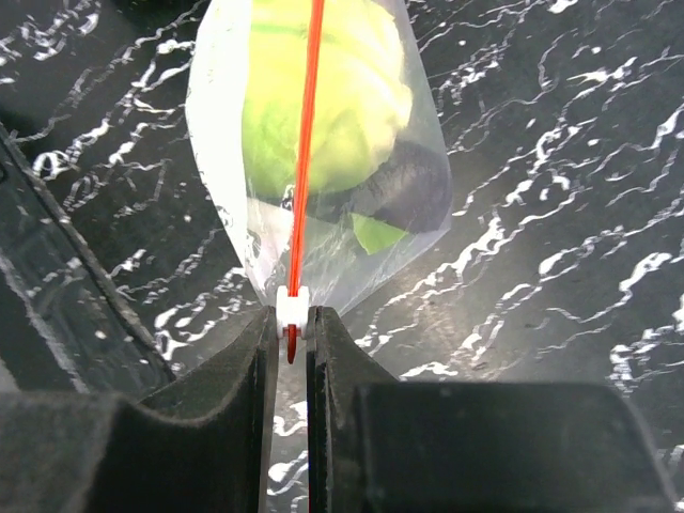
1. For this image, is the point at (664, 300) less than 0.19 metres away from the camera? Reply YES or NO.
NO
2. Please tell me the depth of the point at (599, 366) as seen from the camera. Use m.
About 0.422 metres
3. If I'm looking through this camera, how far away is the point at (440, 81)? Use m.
About 0.450 metres
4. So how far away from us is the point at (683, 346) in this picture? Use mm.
About 422 millimetres
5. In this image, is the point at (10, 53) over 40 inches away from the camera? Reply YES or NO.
NO
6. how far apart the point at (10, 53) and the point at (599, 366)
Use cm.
About 65.4 centimetres
